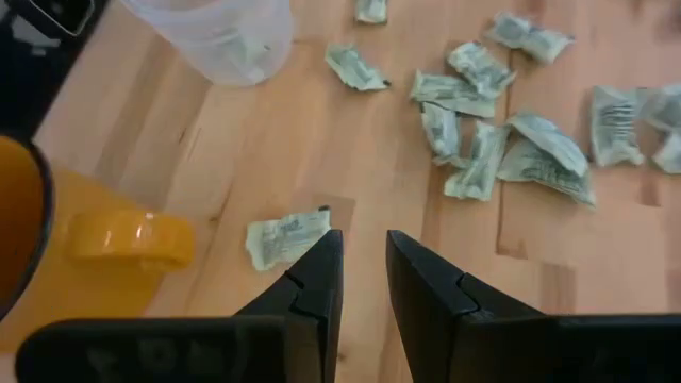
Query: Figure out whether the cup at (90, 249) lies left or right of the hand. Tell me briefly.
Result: To center on the cup at (90, 249), the arm must translate left.
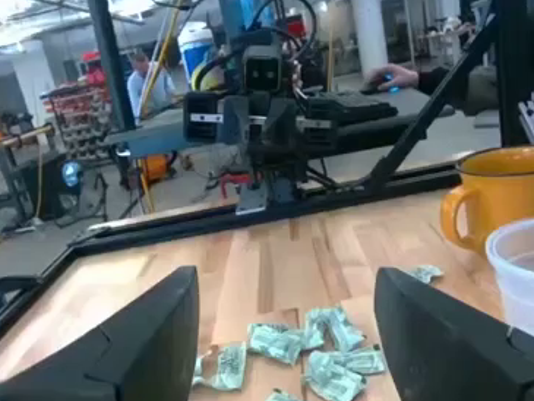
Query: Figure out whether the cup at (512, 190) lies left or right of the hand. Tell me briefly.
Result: To center on the cup at (512, 190), the arm must translate right.
